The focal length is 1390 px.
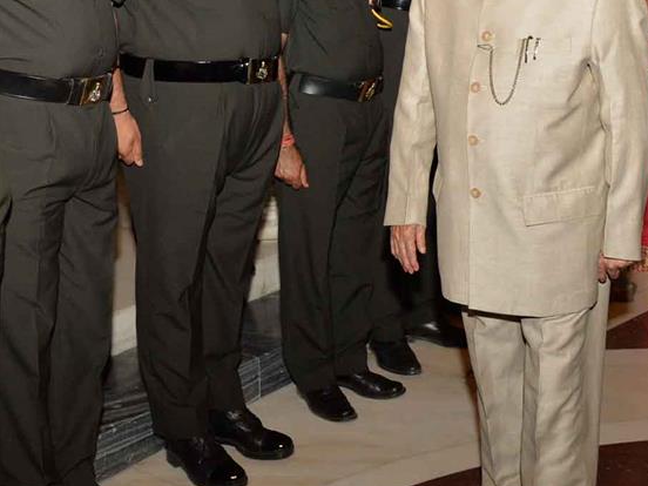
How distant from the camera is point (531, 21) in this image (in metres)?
3.10

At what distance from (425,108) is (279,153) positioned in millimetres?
1082

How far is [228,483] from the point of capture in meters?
4.13

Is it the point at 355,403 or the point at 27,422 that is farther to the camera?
the point at 355,403

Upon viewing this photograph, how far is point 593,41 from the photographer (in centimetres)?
306

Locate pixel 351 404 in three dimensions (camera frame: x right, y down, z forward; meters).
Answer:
(0.09, 0.55, 4.86)

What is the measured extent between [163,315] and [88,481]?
556 mm

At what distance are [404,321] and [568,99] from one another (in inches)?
94.2

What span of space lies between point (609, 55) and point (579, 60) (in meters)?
0.07

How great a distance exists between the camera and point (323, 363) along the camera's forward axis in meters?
4.80

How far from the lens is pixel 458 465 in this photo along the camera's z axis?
4317mm

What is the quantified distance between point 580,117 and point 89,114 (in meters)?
1.21

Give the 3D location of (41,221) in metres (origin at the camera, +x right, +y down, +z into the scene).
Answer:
(-0.70, -0.05, 3.42)

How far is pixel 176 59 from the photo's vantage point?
403 cm

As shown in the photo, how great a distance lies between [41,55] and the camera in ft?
11.0

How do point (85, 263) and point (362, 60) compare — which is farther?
point (362, 60)

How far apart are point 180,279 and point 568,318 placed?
1.32m

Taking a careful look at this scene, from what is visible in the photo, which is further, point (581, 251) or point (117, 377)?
point (117, 377)

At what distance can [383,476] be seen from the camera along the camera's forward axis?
4.24 m

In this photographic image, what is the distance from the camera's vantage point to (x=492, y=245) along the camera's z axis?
3.20m

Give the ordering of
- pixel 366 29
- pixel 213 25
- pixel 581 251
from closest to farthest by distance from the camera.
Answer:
pixel 581 251 < pixel 213 25 < pixel 366 29

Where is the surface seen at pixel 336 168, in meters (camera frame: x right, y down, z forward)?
(0.04, -0.25, 4.73)

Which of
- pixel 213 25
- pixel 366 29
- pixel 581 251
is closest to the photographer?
pixel 581 251
